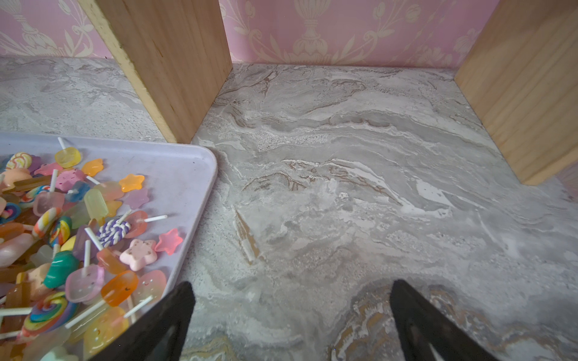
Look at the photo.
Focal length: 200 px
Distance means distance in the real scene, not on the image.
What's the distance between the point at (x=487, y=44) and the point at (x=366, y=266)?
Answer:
roughly 0.32 m
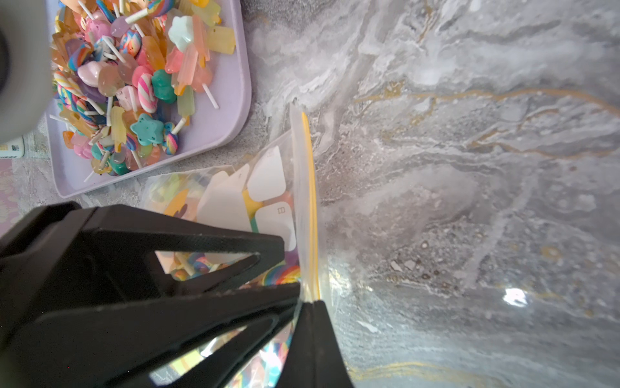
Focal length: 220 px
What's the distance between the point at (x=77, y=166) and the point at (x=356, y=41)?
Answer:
roughly 0.40 m
